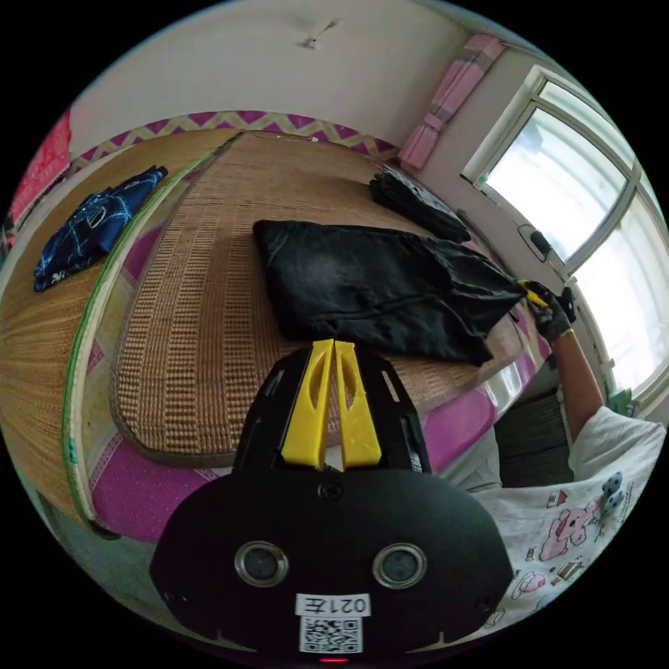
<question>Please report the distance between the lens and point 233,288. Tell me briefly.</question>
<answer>Looking through the camera, point 233,288 is about 0.278m away.</answer>
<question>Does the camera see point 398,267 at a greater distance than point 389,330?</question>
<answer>yes</answer>
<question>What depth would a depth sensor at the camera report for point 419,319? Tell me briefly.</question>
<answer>The camera is separated from point 419,319 by 0.372m.</answer>
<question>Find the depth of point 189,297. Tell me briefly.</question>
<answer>The z-distance from the camera to point 189,297 is 0.243m.</answer>
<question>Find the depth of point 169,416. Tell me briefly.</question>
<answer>Looking through the camera, point 169,416 is about 0.168m away.</answer>
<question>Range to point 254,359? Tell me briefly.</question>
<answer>The image puts point 254,359 at a depth of 0.244m.</answer>
